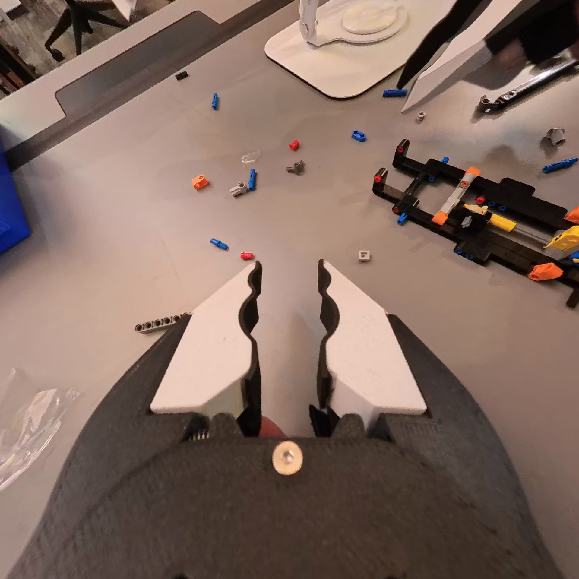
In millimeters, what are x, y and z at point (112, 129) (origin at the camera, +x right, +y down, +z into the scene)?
(-223, -202, 306)

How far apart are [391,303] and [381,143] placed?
0.160 meters

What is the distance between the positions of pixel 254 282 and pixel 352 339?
0.059 meters

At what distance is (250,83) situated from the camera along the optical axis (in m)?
0.297

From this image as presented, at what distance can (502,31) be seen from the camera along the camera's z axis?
0.469ft

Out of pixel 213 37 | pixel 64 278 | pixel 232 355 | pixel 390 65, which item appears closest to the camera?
pixel 232 355

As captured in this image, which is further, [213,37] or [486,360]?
[213,37]

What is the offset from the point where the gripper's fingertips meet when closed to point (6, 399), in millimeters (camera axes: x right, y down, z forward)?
(-230, 105, 46)

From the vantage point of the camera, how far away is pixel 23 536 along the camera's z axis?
16.1 cm

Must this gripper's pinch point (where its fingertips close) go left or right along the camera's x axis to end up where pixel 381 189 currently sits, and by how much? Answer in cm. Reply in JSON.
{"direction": "right", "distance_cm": 7.8}

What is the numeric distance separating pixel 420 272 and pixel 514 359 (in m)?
0.079

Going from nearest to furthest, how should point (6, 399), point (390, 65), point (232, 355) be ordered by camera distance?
1. point (232, 355)
2. point (6, 399)
3. point (390, 65)

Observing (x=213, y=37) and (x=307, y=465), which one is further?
(x=213, y=37)

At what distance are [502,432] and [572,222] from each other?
5.95 inches

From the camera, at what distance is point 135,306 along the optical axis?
0.692ft

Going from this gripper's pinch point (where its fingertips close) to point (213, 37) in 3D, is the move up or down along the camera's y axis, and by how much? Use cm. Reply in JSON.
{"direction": "up", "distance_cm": 34.4}

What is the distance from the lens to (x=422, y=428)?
5.8 cm

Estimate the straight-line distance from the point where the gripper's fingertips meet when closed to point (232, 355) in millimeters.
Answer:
85

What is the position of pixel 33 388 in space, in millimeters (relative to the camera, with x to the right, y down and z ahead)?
(-208, 81, 197)

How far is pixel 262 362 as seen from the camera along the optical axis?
7.04 inches

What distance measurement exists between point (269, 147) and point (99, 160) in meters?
0.205

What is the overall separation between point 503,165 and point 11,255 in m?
0.479

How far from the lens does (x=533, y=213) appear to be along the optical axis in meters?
0.176

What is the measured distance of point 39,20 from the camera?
7.040ft

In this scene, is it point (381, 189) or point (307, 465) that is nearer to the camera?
point (307, 465)

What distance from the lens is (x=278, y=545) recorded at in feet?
0.128

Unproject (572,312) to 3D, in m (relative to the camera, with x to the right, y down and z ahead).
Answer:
(0.186, 0.015, 0.160)
